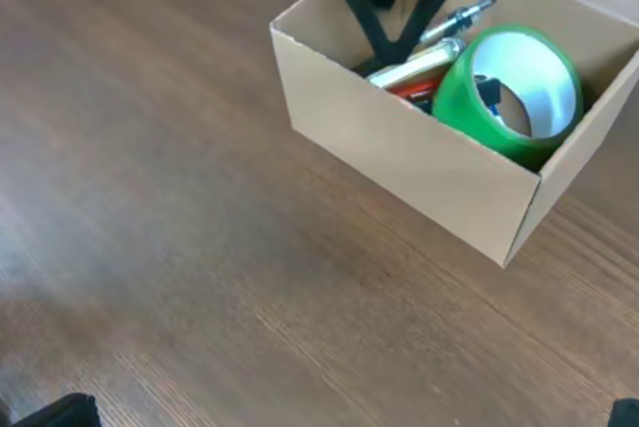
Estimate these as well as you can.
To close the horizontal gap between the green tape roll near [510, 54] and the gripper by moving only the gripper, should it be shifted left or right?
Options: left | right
right
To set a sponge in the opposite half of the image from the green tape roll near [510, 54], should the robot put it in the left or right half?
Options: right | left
left
